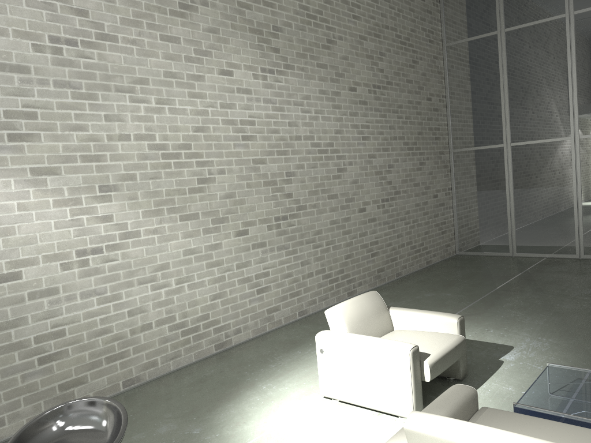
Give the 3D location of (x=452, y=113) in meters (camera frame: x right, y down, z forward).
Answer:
(2.96, -2.05, 9.68)

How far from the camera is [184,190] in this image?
5.10 metres

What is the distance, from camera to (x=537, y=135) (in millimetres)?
8762

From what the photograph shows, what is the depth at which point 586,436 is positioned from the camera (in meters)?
2.41

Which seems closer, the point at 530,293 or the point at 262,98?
the point at 262,98

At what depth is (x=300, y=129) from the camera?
21.2 feet

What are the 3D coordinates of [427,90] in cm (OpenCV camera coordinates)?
(237, -234, 916)

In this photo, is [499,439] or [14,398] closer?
[499,439]

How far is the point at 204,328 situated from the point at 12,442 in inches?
132

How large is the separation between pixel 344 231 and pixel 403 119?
99.1 inches

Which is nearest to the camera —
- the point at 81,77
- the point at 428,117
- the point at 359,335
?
the point at 359,335

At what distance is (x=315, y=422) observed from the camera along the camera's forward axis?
12.1 ft

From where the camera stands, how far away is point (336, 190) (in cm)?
703

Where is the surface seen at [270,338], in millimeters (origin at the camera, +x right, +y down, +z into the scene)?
(-274, 1312, 5716)

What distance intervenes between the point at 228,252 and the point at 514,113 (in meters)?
6.13

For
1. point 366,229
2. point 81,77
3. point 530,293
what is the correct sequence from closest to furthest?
point 81,77 < point 530,293 < point 366,229

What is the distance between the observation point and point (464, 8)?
930 centimetres

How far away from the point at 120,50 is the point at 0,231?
1.89m

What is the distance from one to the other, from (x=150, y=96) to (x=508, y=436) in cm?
412

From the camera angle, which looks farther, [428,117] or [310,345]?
[428,117]

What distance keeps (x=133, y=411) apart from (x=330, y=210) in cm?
372

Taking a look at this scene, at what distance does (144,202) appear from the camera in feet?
15.6

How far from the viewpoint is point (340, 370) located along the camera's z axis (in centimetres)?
386
